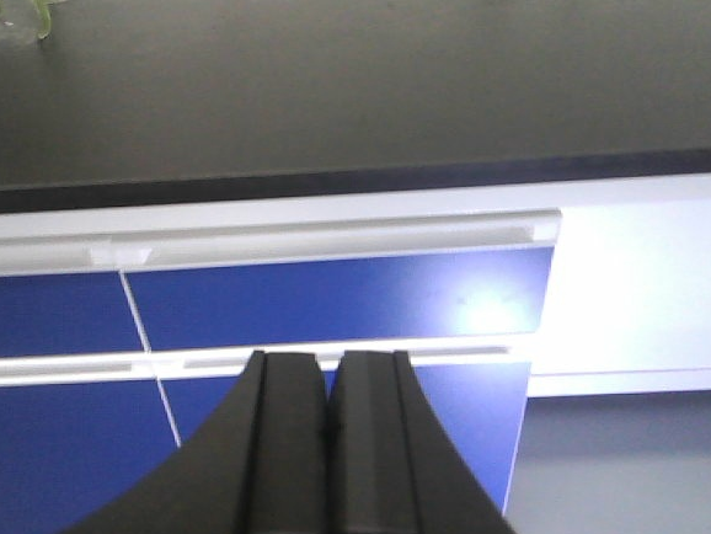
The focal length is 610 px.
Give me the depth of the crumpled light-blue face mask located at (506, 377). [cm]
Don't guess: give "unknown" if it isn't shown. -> unknown
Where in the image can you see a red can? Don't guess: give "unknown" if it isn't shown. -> unknown
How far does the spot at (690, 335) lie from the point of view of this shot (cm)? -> 132.9
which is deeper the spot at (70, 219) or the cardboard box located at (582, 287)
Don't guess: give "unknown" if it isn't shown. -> unknown
